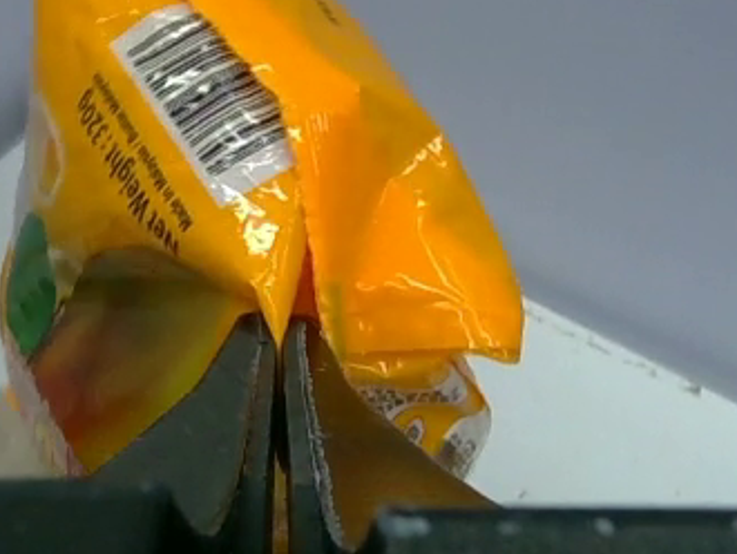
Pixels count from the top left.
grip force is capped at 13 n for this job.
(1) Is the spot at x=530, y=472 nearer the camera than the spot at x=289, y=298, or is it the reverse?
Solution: The spot at x=289, y=298.
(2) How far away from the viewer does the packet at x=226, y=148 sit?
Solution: 142 mm.
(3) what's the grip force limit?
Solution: 13 n
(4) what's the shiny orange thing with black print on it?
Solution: it's a plastic packet with a product label printed on it.
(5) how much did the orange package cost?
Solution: i can't tell its price from the photo.
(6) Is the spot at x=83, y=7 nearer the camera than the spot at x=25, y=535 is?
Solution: No.
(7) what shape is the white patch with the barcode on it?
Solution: roughly rectangular
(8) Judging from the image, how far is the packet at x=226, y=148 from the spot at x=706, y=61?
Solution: 559 mm.
